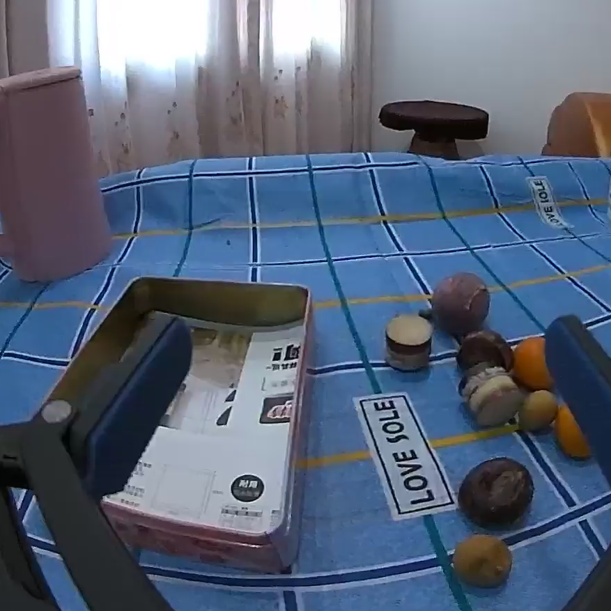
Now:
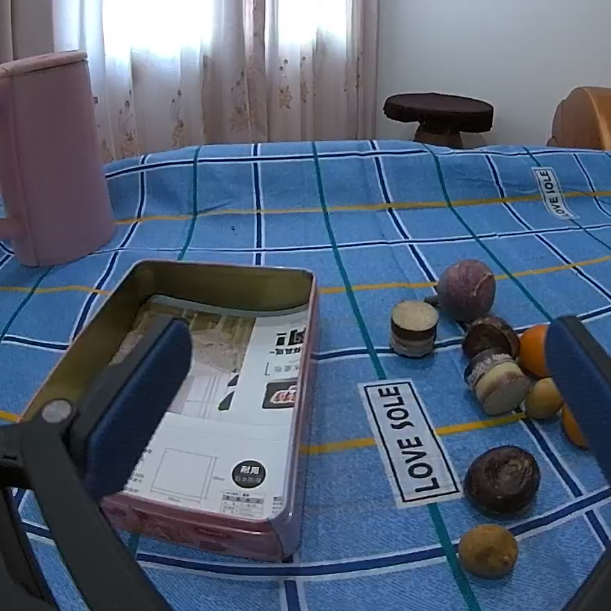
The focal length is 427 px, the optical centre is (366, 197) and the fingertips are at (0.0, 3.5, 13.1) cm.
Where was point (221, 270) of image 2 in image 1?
[217, 286]
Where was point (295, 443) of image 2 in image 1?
[292, 457]
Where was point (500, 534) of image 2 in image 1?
[493, 544]
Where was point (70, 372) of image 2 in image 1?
[70, 387]
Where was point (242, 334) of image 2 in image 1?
[238, 349]
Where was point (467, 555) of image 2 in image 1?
[461, 565]
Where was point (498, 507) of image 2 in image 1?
[492, 518]
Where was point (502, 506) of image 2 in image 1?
[496, 517]
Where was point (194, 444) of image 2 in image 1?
[193, 459]
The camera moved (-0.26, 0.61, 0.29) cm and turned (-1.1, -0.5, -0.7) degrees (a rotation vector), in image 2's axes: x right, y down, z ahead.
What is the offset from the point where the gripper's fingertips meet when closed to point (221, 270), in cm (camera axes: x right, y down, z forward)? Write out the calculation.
In image 1: (217, 286)
Lens distortion: small
Without the rotation = (217, 286) rotated by (1.1, 0.5, 0.7) degrees = (221, 275)
Parallax in y = 275 - 270 = 5 px, too small to triangulate
Estimated depth: about 31.1 cm
Right of the camera: about -11.1 cm
Down from the camera: about 5.6 cm
From the fingertips = (right, down, depth) - fingertips = (-11.1, 5.6, 31.1) - (0.0, 3.5, 13.1) = (-11.1, 2.1, 18.0) cm
Between the fingers? no
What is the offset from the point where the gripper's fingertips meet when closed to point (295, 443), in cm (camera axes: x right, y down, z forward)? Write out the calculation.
In image 1: (292, 457)
Lens distortion: too large to triangulate
Estimated depth: about 17.5 cm
Right of the camera: about -3.3 cm
Down from the camera: about 11.6 cm
From the fingertips = (right, down, depth) - fingertips = (-3.3, 11.6, 17.5) - (0.0, 3.5, 13.1) = (-3.3, 8.1, 4.4) cm
Between the fingers? no
